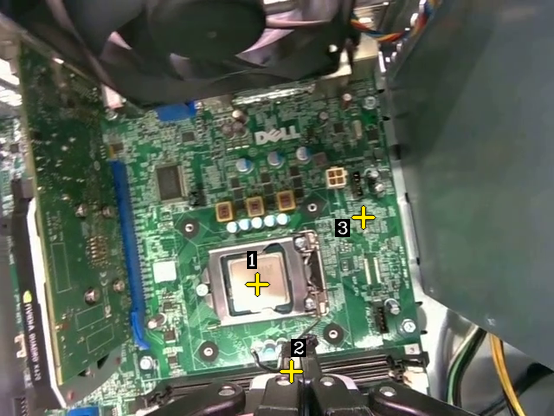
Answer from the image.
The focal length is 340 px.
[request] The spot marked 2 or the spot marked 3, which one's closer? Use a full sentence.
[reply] Of the two, the spot marked 3 and the spot marked 2, the one nearest the camera is the spot marked 2.
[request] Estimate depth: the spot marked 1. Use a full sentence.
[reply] Relative to the camera, the spot marked 1 sits at a depth of 198 mm.
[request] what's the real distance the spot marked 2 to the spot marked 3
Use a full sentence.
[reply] The straight-line distance between the spot marked 2 and the spot marked 3 is 108 mm.
